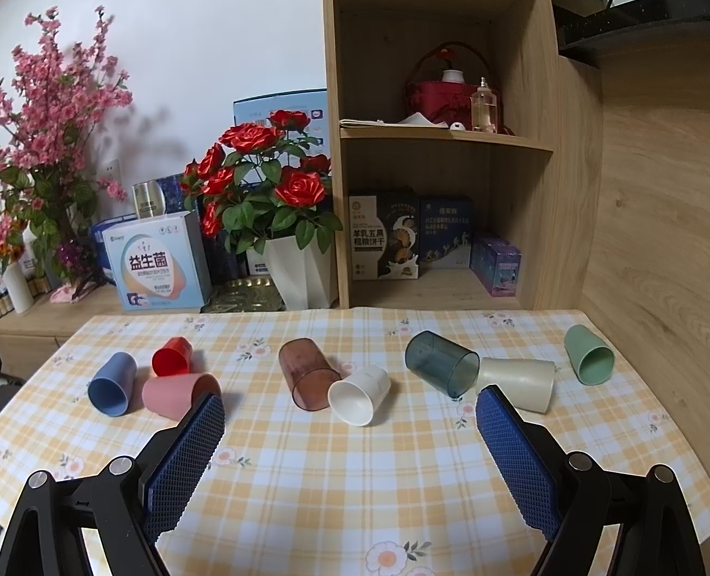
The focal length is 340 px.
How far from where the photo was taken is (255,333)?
24.36 inches

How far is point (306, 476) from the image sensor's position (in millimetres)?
333

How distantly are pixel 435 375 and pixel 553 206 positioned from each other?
42.7cm

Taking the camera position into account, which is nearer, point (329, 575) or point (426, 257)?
point (329, 575)

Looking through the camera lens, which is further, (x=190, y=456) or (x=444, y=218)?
(x=444, y=218)

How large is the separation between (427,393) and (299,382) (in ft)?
0.595

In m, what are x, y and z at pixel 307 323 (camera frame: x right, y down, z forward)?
(-0.092, 0.069, 0.645)

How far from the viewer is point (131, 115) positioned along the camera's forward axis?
82.4 cm

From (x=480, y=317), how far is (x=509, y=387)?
0.264m

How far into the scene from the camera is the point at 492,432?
0.319 feet

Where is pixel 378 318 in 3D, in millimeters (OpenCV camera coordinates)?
(46, 60, 651)

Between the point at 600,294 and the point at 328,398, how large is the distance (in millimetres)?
591

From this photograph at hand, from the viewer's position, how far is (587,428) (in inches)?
13.85

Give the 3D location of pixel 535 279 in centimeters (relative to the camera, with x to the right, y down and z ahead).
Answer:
(39.5, -2.2, 66.3)

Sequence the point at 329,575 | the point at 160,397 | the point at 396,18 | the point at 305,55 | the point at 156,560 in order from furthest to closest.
1. the point at 305,55
2. the point at 396,18
3. the point at 160,397
4. the point at 329,575
5. the point at 156,560

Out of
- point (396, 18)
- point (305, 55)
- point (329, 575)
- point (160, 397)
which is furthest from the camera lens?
point (305, 55)

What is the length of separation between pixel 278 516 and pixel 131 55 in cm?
129.6

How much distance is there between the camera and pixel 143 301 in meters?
0.774

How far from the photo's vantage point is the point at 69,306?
0.840 metres

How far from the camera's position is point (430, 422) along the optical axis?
0.403 m

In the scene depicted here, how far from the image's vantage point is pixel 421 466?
1.114 feet

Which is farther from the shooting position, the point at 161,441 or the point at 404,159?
the point at 404,159

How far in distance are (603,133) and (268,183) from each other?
0.675 meters
